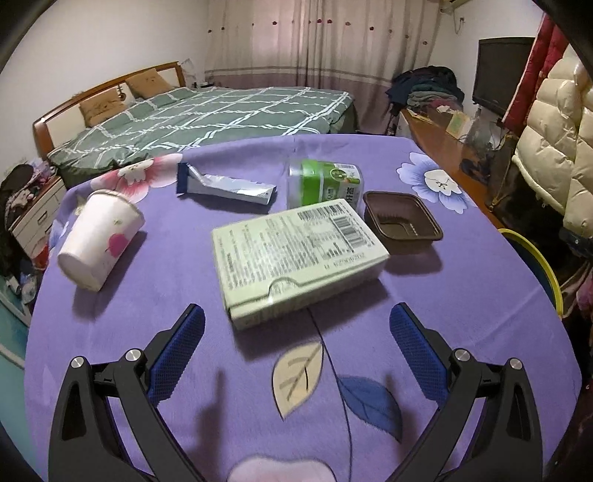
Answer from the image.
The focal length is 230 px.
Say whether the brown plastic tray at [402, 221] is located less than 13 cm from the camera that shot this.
no

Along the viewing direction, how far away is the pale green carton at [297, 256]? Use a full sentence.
Relative to the camera, the pale green carton at [297, 256] sits at a depth of 15.1 cm.

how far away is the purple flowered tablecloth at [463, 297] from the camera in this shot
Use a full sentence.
The depth of the purple flowered tablecloth at [463, 297] is 16.2 cm.

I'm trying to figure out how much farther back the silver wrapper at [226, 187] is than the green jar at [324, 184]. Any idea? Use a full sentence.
From the viewpoint, the silver wrapper at [226, 187] is farther than the green jar at [324, 184] by approximately 3.4 cm.

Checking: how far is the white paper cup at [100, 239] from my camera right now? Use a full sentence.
The camera sees the white paper cup at [100, 239] at a depth of 14.4 cm.

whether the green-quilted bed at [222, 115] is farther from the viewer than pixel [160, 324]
yes

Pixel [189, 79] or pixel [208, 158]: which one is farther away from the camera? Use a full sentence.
For pixel [189, 79] versus pixel [208, 158], the deeper object is pixel [189, 79].

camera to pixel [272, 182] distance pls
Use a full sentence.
The camera sees pixel [272, 182] at a depth of 26.7 cm.

